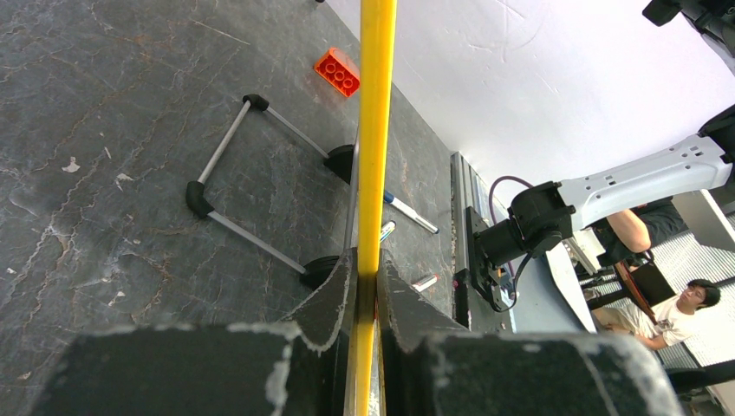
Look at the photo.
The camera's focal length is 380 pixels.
the yellow strip at (376, 71) range from camera: 0.076 m
